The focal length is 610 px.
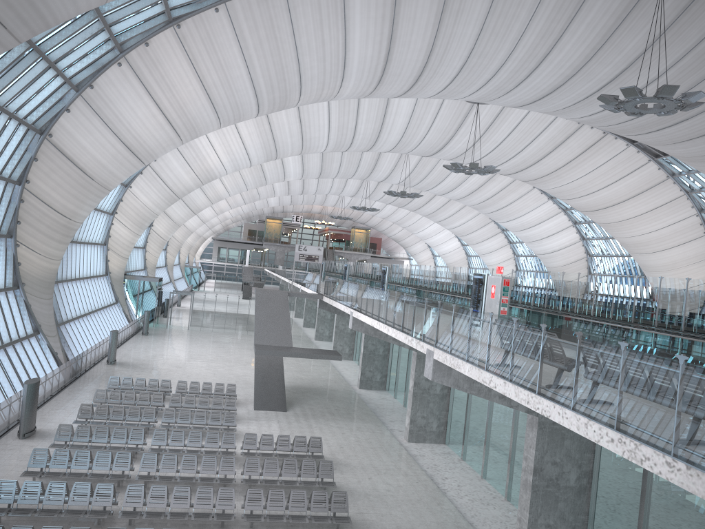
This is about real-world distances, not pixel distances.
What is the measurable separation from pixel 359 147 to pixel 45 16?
125ft

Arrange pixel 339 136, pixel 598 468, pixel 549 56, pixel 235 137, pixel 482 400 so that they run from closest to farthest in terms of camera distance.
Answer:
pixel 598 468 → pixel 482 400 → pixel 549 56 → pixel 235 137 → pixel 339 136

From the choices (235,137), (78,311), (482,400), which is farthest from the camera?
(235,137)

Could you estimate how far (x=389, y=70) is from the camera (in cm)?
2951

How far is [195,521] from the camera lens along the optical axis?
1504 cm

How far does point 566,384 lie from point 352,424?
1839cm

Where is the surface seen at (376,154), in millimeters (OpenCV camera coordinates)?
(2461, -11376, 63250)

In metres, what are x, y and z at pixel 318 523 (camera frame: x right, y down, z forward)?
(-0.82, 6.24, 14.73)

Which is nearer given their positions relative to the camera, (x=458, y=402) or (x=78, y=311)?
(x=458, y=402)

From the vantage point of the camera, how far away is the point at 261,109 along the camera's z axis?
3061 cm

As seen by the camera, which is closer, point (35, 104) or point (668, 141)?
point (35, 104)

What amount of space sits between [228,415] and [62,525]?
854cm

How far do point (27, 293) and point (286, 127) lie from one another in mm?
22584

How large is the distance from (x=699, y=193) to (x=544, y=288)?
110ft

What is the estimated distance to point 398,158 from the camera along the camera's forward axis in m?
63.9

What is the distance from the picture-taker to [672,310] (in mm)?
15371

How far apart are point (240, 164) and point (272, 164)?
15.4 meters

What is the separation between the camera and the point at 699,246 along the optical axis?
5145cm

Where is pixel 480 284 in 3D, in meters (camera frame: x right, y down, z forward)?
(4.33, 0.66, 20.57)

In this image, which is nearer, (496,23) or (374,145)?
(496,23)

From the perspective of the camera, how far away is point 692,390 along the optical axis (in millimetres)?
6134

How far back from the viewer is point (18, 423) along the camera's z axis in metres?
21.3

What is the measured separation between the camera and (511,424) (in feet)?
63.0
